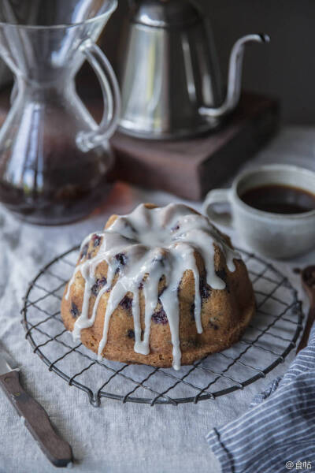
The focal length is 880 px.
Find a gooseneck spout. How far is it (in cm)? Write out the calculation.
Position in the image: (234, 76)
Edges: (215, 117), (253, 34)
Span in the image = √((253 - 215)² + (117 - 34)²) = 91 px
Actual span ≈ 12.7 cm
Distance = focal length · actual span / span in the image = 880 · 12.7 / 91 = 122.8 cm
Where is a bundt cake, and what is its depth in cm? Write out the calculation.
Position in the image: (157, 289)
Edges: (63, 297), (250, 283)
Span in the image = √((250 - 63)² + (297 - 283)²) = 188 px
Actual span ≈ 19.6 cm
Distance = focal length · actual span / span in the image = 880 · 19.6 / 188 = 91.7 cm
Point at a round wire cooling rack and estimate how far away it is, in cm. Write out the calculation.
Position in the image: (163, 381)
Edges: (31, 343), (295, 340)
Span in the image = √((295 - 31)² + (343 - 340)²) = 264 px
Actual span ≈ 28.3 cm
Distance = focal length · actual span / span in the image = 880 · 28.3 / 264 = 94.3 cm
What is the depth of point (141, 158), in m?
1.219
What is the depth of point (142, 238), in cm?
95.4
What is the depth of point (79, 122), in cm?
112.6
